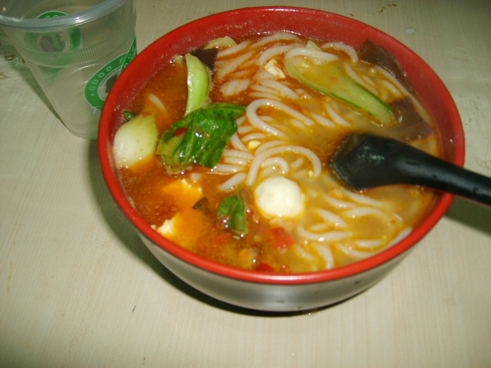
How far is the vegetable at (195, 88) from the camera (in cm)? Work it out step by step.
Endpoints: (189, 53), (189, 114)
Actual span ≈ 3.6 cm
Span in pixels = 114 − 53 = 61 px
Focal length ≈ 500 px
Depth = focal length × actual span ÷ span in pixels = 500 × 3.6 ÷ 61 = 29.5 cm
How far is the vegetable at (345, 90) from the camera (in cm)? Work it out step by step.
Endpoints: (284, 62), (394, 117)
Actual span ≈ 7.3 cm
Span in pixels = √((394 − 284)² + (117 − 62)²) = 123 px
Depth = focal length × actual span ÷ span in pixels = 500 × 7.3 ÷ 123 = 29.7 cm
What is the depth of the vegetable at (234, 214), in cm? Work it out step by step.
Endpoints: (239, 194), (239, 234)
Actual span ≈ 1.9 cm
Span in pixels = 234 − 194 = 40 px
Depth = focal length × actual span ÷ span in pixels = 500 × 1.9 ÷ 40 = 23.8 cm
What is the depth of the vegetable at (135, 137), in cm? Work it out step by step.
Endpoints: (135, 116), (135, 164)
Actual span ≈ 2.6 cm
Span in pixels = 164 − 116 = 48 px
Depth = focal length × actual span ÷ span in pixels = 500 × 2.6 ÷ 48 = 27.1 cm
